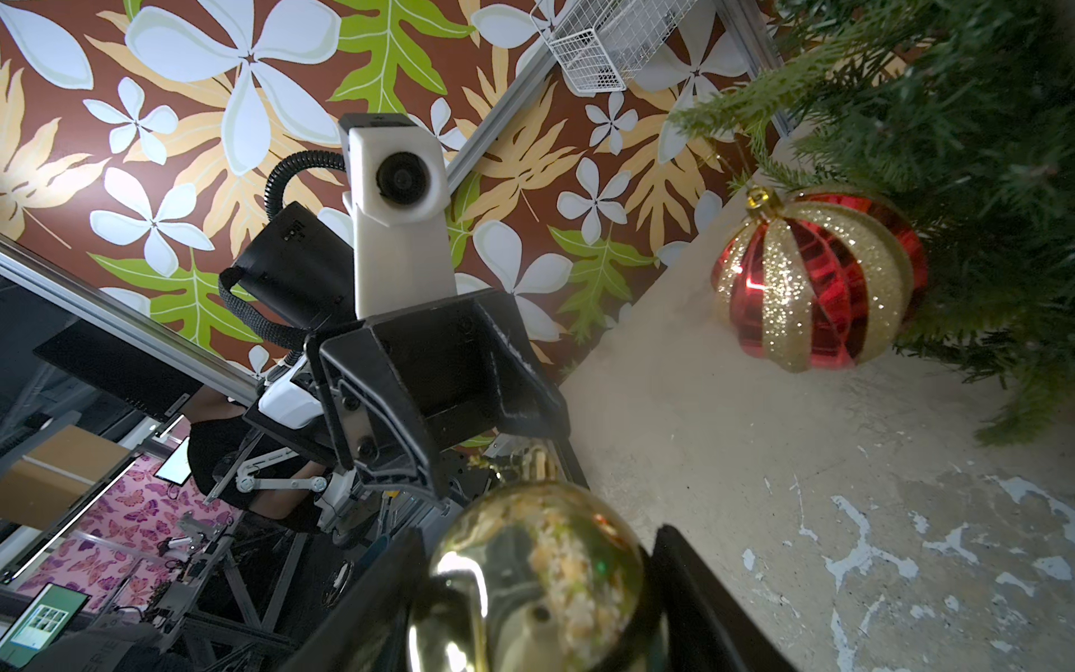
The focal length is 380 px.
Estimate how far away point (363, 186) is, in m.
0.15
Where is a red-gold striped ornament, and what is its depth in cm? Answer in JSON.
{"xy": [816, 284], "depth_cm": 13.8}
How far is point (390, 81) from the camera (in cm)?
57.2
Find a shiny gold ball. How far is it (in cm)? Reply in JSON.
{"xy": [536, 575], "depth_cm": 7.0}
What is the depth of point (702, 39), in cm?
66.1
